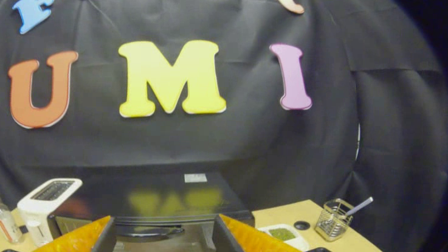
What's nearer the camera in this picture, the black toaster oven at pixel (160, 207) or the spot at pixel (291, 169)?
The black toaster oven at pixel (160, 207) is closer.
quick q: the spot at pixel (205, 246) farther from cam than the spot at pixel (91, 174)? (Y/N)
N
I want the depth gap: how far behind the white pop-up toaster at pixel (48, 204) is the spot at pixel (277, 117)?
Approximately 0.468m.
the camera and the spot at pixel (273, 40) more than 0.32m apart? (Y/N)
Y
How distant is the black toaster oven at pixel (160, 207) from the white pop-up toaster at pixel (48, 204)?
It comes to 0.262m.
